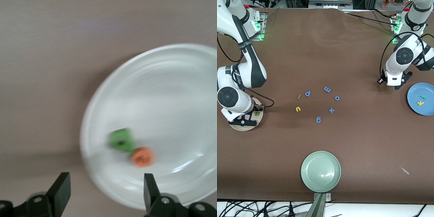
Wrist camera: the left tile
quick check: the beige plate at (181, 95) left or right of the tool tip Right
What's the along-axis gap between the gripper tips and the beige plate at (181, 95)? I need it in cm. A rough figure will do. 6cm
